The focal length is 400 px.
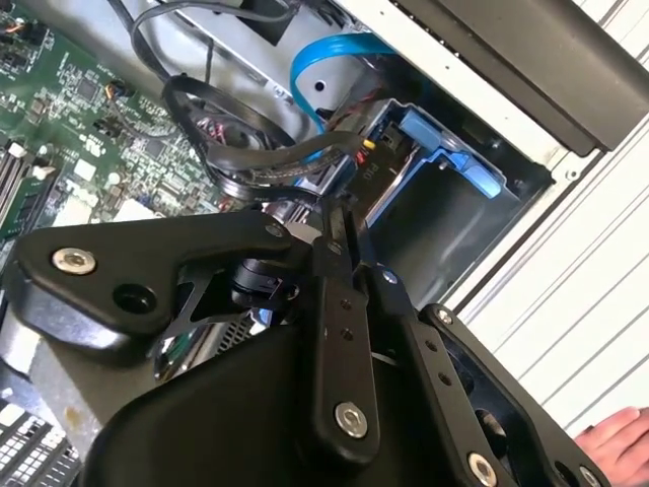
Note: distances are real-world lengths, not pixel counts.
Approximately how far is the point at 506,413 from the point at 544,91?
0.106 metres

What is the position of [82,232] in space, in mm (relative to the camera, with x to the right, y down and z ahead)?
(-48, -2, 79)

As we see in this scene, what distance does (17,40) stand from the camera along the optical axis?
275mm

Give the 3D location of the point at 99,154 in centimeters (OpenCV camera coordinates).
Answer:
(-16.6, -6.5, 29.6)

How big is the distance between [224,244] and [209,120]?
21.1cm

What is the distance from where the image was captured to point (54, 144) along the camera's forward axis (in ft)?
0.971

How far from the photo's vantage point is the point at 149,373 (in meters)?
0.072

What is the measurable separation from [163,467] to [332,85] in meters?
0.188

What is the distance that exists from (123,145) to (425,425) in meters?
0.295

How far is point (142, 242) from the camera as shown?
8.5 cm

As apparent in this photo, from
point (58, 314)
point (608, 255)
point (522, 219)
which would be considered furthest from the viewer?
point (608, 255)

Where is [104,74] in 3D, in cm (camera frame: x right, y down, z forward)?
(-15.4, -11.8, 28.1)

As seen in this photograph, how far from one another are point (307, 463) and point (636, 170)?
13.96 inches

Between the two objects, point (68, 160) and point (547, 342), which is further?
point (547, 342)

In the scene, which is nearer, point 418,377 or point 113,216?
point 418,377

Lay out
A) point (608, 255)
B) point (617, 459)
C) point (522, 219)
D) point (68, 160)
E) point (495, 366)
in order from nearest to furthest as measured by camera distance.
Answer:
1. point (495, 366)
2. point (522, 219)
3. point (68, 160)
4. point (608, 255)
5. point (617, 459)

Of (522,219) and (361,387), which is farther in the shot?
(522,219)

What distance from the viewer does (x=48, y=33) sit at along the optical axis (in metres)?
0.275

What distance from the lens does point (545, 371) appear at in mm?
366

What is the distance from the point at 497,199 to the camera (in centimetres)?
17.9

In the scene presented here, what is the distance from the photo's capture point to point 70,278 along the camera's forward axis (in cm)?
6.8

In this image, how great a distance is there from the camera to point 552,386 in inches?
14.59

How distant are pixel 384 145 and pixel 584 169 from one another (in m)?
0.074
